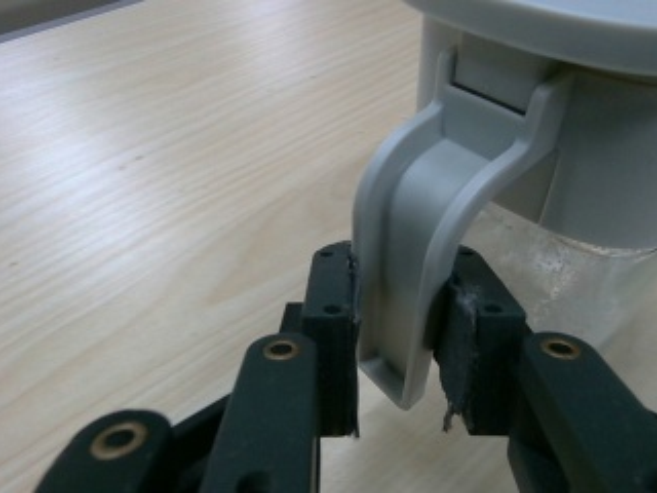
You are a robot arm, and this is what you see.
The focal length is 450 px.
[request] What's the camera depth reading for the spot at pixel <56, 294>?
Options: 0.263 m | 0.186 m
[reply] 0.186 m
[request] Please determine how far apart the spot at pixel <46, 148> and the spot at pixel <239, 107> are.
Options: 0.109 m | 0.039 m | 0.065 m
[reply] 0.109 m
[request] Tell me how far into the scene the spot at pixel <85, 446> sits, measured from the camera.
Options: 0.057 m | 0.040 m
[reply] 0.057 m
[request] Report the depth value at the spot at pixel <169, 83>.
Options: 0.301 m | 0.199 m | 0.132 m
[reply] 0.301 m
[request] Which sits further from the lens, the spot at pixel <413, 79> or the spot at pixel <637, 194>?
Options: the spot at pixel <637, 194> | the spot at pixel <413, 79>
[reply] the spot at pixel <413, 79>
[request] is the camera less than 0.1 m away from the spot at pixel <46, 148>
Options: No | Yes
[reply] No
